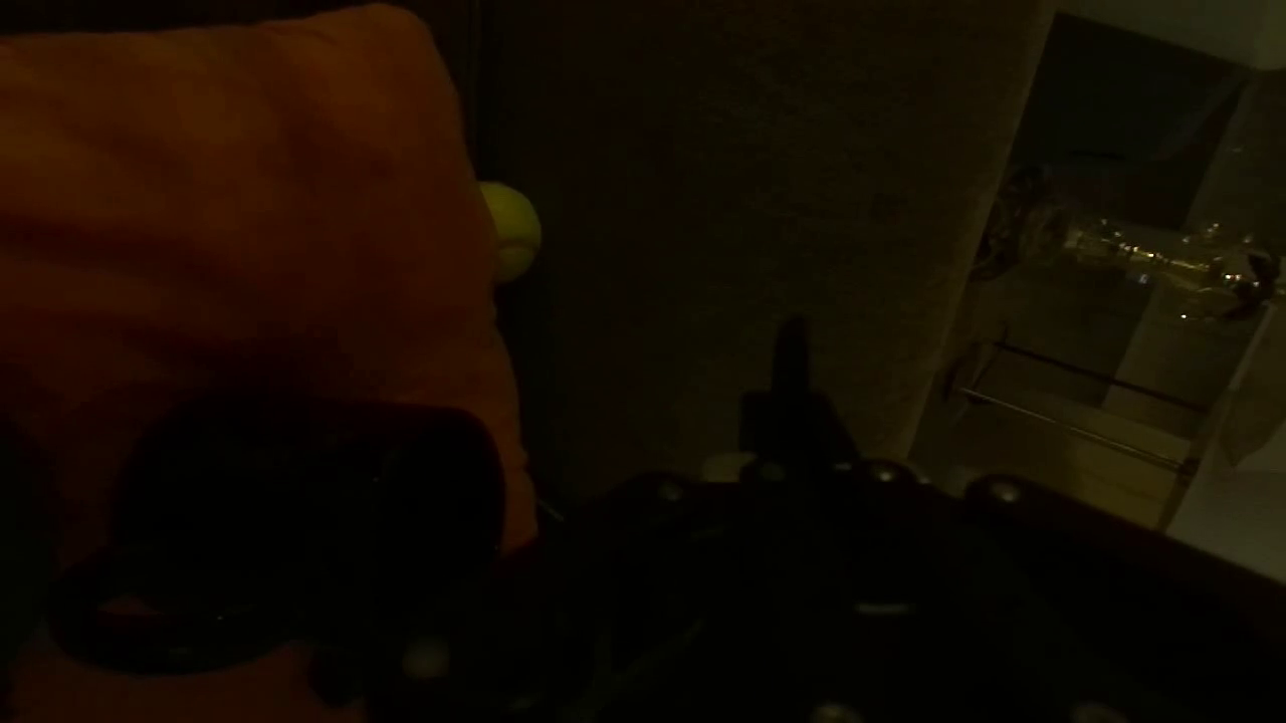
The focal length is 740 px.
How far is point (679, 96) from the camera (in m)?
0.386
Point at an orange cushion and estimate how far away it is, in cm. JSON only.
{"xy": [252, 200], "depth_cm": 25.0}
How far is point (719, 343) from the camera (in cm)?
44.5
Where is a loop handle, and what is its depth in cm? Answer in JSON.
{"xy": [80, 626], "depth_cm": 19.4}
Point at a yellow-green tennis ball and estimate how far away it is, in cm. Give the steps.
Position in the image: (515, 232)
Endpoints: (506, 185), (521, 275)
Span in pixels = √((521 − 506)² + (275 − 185)²) = 91 px
True span ≈ 5.1 cm
Distance = focal length × true span / span in pixels = 740 × 5.1 / 91 = 41.5 cm
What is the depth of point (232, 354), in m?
0.249
